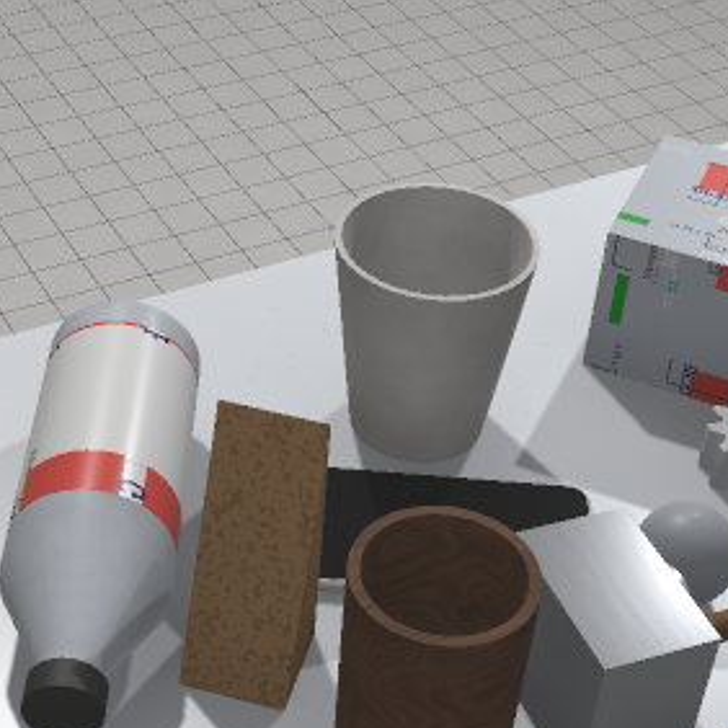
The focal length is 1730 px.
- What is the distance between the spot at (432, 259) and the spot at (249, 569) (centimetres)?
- 20 cm
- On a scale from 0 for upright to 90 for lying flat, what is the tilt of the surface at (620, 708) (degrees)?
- 0 degrees
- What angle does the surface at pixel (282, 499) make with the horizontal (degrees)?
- 69 degrees
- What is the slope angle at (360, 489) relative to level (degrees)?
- 0 degrees
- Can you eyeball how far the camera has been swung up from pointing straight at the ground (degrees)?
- 52 degrees
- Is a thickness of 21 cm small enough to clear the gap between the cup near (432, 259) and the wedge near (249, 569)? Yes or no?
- No
